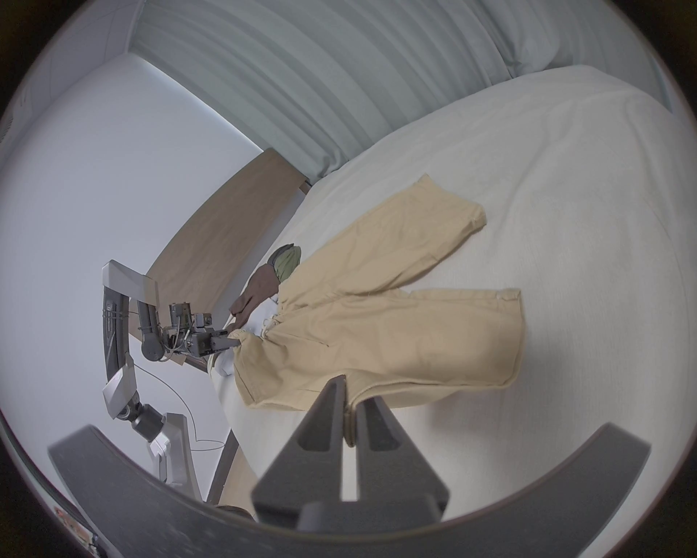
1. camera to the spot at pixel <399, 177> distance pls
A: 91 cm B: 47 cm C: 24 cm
B
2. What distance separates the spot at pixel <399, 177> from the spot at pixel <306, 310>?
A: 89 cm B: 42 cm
B
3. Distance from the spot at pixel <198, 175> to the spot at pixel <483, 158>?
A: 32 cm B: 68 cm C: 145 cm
C
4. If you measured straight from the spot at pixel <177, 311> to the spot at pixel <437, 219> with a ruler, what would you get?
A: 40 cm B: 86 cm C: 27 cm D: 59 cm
D
